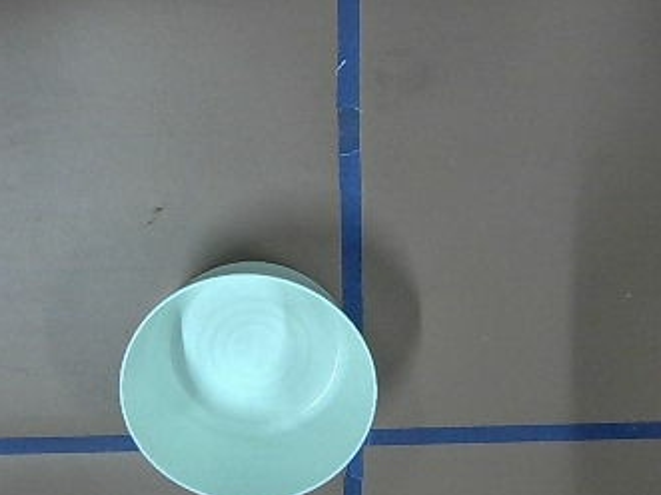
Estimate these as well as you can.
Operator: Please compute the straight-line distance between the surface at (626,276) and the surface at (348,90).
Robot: 16.6cm
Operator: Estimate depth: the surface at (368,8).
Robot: 41.3cm
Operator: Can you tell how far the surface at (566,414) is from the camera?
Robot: 48.8cm
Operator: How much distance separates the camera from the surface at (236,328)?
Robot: 46.8cm
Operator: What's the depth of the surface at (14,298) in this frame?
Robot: 46.2cm
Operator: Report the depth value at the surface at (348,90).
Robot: 42.6cm
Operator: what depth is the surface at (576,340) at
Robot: 47.3cm
